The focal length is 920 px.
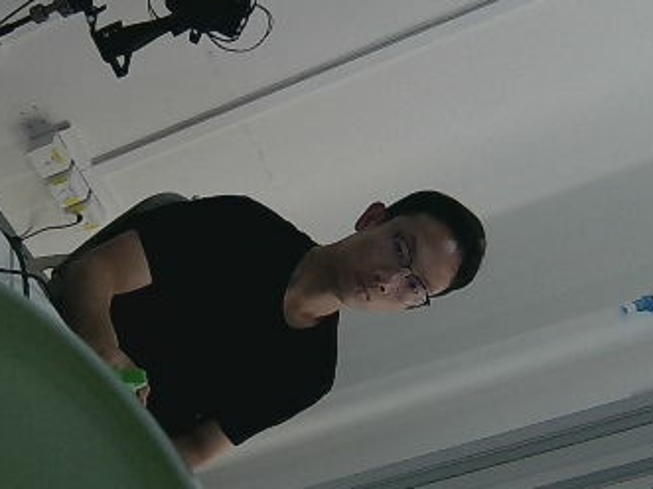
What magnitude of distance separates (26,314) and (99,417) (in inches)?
1.06

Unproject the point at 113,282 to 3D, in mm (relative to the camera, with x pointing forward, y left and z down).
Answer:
(1467, 347, 63)

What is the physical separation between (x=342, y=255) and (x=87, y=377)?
1422 mm

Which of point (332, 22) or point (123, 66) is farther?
point (332, 22)

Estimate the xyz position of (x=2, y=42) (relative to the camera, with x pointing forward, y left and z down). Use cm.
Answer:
(228.2, 82.6, -52.1)

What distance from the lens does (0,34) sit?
1164mm

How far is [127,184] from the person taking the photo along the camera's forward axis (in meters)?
2.561

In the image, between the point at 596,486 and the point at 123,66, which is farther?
the point at 123,66

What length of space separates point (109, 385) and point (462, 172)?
247.2 cm

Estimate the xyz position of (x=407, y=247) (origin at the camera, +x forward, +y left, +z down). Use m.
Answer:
(1.560, -0.133, 0.005)

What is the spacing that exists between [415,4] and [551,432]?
2032mm

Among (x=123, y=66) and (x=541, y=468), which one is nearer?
(x=541, y=468)

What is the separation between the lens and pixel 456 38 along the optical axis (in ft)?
7.895

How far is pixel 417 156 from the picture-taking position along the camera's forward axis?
2.578 metres

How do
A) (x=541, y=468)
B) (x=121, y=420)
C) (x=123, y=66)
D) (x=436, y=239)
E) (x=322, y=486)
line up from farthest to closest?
(x=436, y=239) → (x=123, y=66) → (x=322, y=486) → (x=541, y=468) → (x=121, y=420)

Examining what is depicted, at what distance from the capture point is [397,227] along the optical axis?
1.580m

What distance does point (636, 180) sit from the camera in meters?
2.658

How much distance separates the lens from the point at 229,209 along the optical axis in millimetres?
1626

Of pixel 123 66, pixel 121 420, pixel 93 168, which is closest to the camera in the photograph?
pixel 121 420

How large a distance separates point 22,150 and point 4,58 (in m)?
0.273

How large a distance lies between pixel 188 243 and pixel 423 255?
39.8cm

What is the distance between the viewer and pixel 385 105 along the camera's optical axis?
2490 millimetres

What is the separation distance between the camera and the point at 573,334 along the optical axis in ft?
8.414
